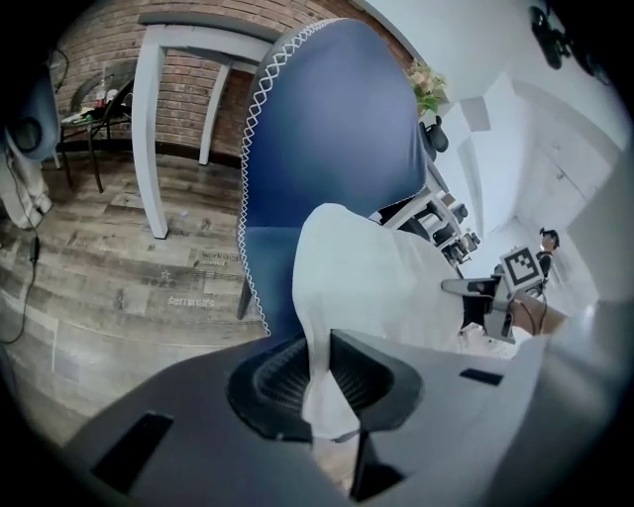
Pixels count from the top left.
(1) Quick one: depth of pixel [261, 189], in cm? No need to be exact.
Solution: 20 cm
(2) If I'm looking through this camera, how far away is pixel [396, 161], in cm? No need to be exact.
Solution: 30 cm
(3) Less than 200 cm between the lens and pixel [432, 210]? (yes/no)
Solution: Yes
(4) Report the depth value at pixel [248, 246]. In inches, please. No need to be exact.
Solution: 9 in
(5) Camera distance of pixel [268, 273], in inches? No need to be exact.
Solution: 9 in
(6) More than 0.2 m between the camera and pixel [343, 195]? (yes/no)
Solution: Yes
